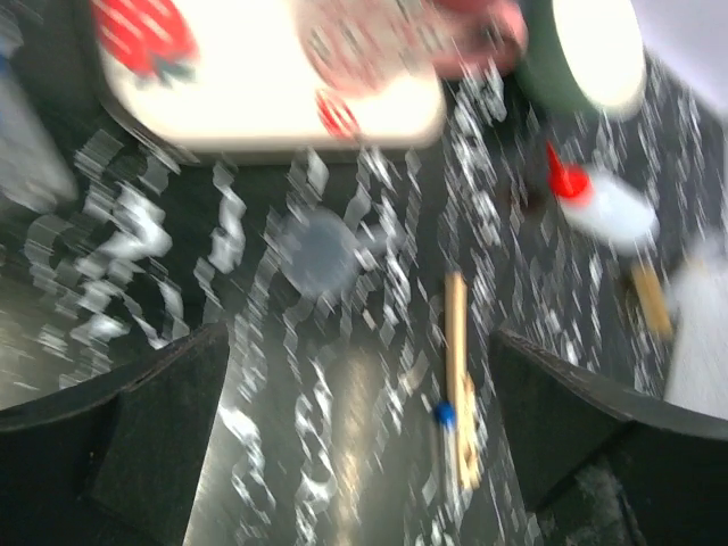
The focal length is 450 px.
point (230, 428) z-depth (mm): 288
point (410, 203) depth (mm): 380
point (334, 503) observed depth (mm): 323
